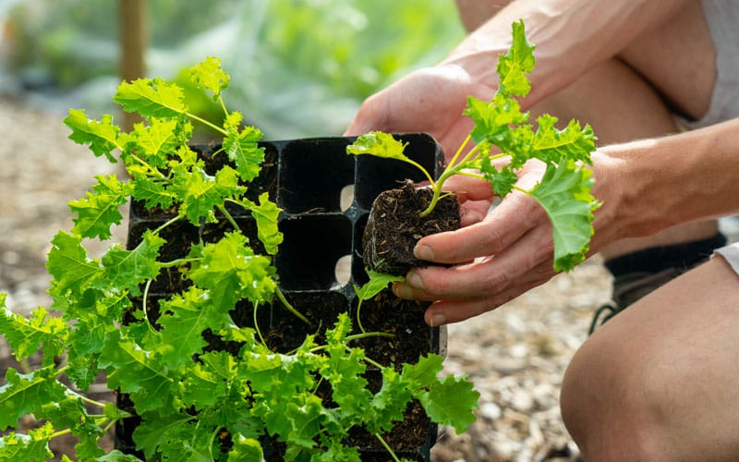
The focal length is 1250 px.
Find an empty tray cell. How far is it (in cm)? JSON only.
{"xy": [396, 169], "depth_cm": 99.2}
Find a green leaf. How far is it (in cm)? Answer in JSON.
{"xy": [567, 211], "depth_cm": 75.3}
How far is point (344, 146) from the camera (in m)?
0.981
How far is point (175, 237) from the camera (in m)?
0.994
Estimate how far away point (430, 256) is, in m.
0.848
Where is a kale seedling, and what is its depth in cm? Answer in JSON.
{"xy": [516, 153], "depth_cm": 77.0}
